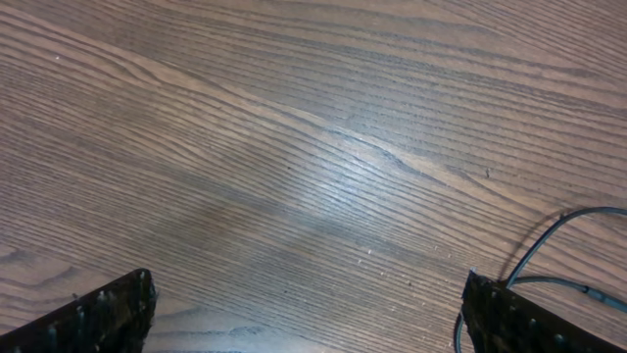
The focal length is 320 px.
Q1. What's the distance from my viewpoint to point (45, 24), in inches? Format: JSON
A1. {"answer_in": 9.1}

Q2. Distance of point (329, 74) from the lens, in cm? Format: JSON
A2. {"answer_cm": 24.8}

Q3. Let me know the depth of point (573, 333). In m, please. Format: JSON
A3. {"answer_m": 0.062}

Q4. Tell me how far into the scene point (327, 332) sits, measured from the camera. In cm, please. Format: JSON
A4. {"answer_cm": 24.1}

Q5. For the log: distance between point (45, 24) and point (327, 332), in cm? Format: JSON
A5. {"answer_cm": 31.0}

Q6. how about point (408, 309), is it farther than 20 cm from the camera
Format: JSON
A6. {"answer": true}

